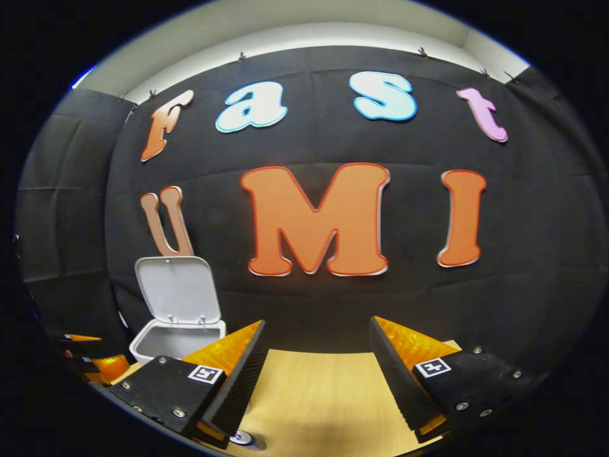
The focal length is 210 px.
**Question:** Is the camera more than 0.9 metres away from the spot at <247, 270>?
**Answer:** No

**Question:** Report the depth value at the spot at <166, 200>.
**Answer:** 0.514 metres from the camera.

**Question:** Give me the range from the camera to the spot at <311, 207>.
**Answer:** The spot at <311, 207> sits about 0.434 metres away.

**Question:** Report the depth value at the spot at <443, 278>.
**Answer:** It's about 0.400 metres away.

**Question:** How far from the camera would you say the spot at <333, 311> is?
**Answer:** The spot at <333, 311> sits about 0.468 metres away.

